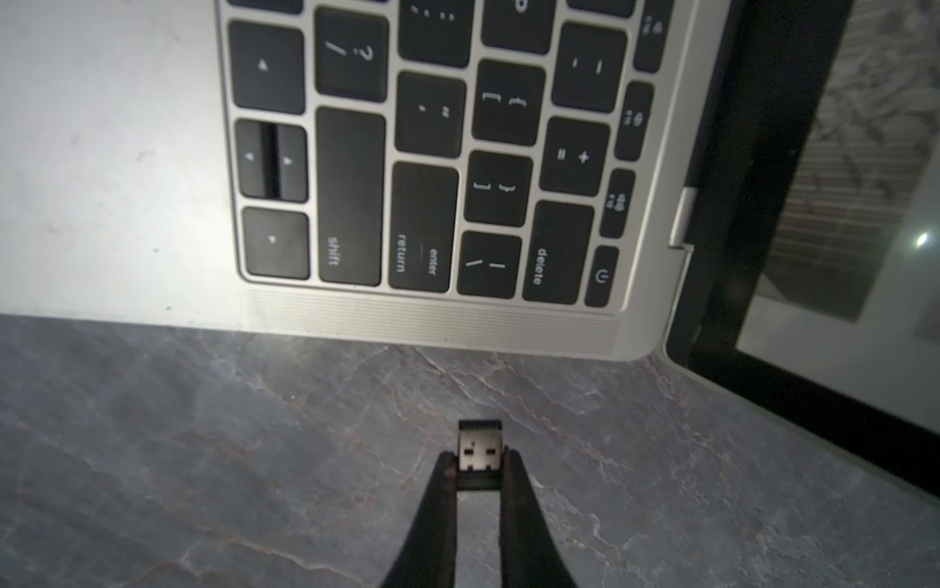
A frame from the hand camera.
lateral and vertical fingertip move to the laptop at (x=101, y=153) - left: 8cm and up: 8cm
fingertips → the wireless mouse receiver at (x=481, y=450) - 1cm
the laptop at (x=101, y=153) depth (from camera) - 7cm
